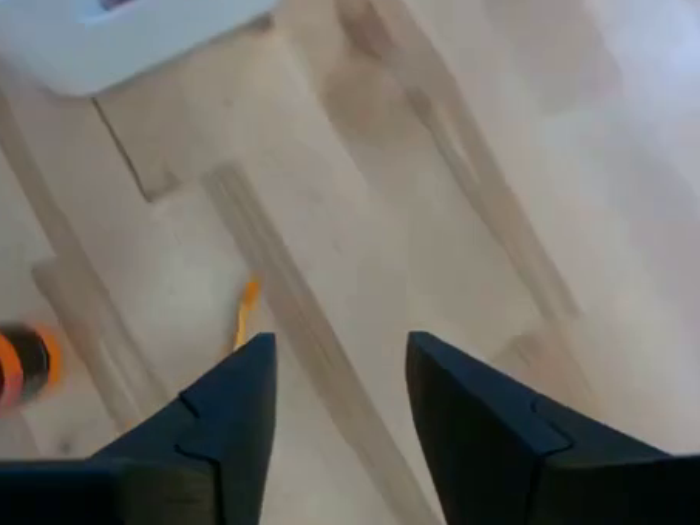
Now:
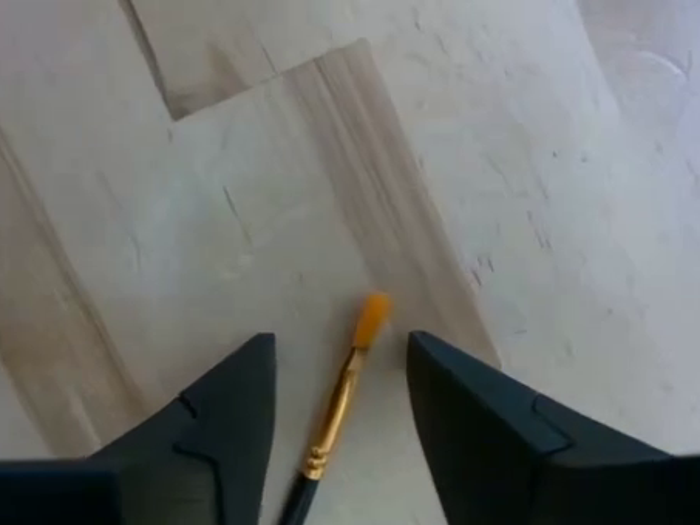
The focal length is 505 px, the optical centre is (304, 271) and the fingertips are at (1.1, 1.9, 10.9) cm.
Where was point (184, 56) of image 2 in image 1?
[151, 172]
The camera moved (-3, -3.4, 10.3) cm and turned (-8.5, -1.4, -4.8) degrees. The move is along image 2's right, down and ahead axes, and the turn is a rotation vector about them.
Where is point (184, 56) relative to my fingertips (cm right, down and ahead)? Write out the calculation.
Same point in image 1: (151, 172)
Lens distortion: small
Without the rotation = (151, 172) rotated by (8.5, 1.4, 4.8) degrees = (170, 80)
Shift in y = 80 − 56 = 24 px
Pixels from centre = 80 − 271 = -191 px
Depth = (focal length × move down − pixels from centre × move ahead) ÷ shift = (505 × (-3.4) − (-191) × 10.3) ÷ 24 = (-1717 − (-1967.3)) ÷ 24 = 250.3 ÷ 24 = 10.4 cm
Right of the camera = (x − centre x) × depth ÷ focal length = (184 − 304) × 10.4 ÷ 505 = -2.5 cm
Down from the camera = (y − centre y) × depth ÷ focal length = (56 − 271) × 10.4 ÷ 505 = -4.4 cm
From the fingertips = (right, down, depth) − fingertips = (-2.5, -4.4, 10.4) − (1.1, 1.9, 10.9) = (-3.6, -6.3, -0.5) cm
If I closed now, would that point be between the fingertips? no
